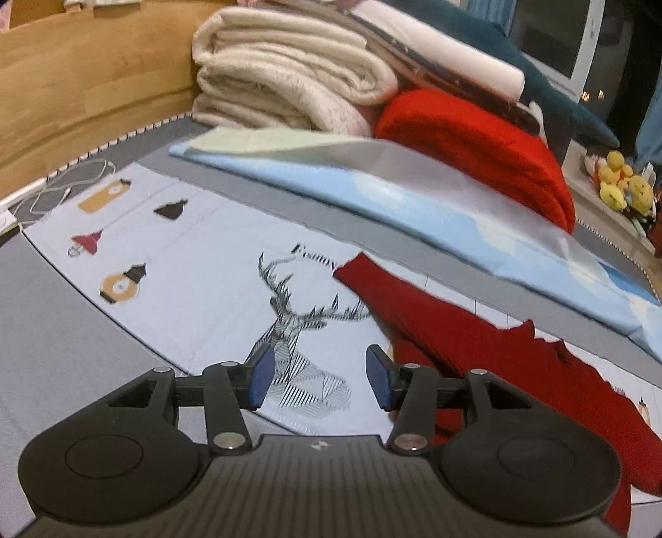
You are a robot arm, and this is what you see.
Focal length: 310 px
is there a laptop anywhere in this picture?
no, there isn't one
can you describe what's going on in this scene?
a black gripper is reaching over a grey padded surface that looks like a bed, with a white printed cloth and a dark red knit garment laid out in front of it. folded blankets and other bedding are piled up toward the back, next to a pale blue cloth. on the right there's a window with some yellow plush toys near it.
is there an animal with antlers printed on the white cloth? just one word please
yes
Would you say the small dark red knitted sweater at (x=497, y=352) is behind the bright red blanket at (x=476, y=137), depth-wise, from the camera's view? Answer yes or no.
No
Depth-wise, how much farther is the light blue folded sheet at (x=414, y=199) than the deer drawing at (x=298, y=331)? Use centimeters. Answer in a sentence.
The light blue folded sheet at (x=414, y=199) is farther from the camera than the deer drawing at (x=298, y=331) by 26.0 centimetres.
